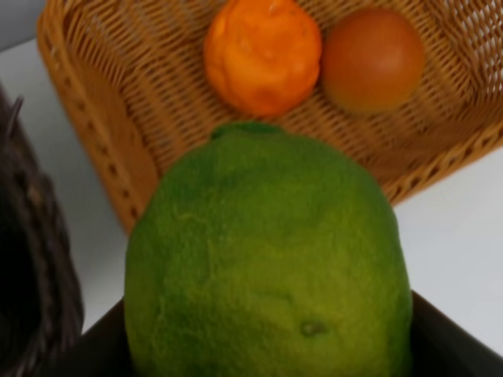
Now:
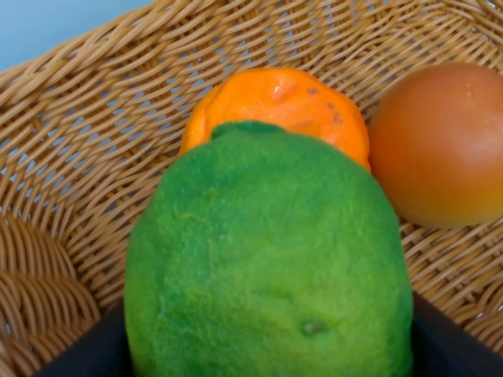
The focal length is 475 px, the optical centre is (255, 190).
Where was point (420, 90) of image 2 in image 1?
[357, 23]
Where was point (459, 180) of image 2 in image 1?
[368, 83]
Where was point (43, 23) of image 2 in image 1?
out of view
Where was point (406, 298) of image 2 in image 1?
on the gripper
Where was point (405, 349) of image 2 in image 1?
on the gripper
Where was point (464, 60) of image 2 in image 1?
[401, 3]
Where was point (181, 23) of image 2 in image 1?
out of view
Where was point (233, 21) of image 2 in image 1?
out of view
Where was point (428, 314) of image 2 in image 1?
on the gripper
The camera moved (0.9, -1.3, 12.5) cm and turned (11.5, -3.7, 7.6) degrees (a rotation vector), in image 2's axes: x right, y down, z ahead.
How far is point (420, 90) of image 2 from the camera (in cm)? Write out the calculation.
Same point in image 1: (357, 23)
Lens distortion: small
With the camera's turn undone = (357, 23) rotated by (-11.5, 3.7, -7.6) degrees = (367, 109)
Shift in x = 367 - 420 = -53 px
Pixels from centre = 367 - 255 = 112 px
Depth = (focal length * move right - pixels from centre * move ahead) / shift = (475 * 0.9 - 112 * 12.5) / (-53) = (427.5 - 1400) / (-53) = -972.5 / (-53) = 18.3 cm
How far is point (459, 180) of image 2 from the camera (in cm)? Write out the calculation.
Same point in image 1: (368, 83)
Lens distortion: small
With the camera's turn undone = (368, 83) rotated by (-11.5, 3.7, -7.6) degrees = (389, 163)
Shift in x = 389 - 459 = -70 px
Pixels from centre = 389 - 255 = 134 px
Depth = (focal length * move right - pixels from centre * move ahead) / shift = (475 * 0.9 - 134 * 12.5) / (-70) = (427.5 - 1675) / (-70) = -1247.5 / (-70) = 17.8 cm
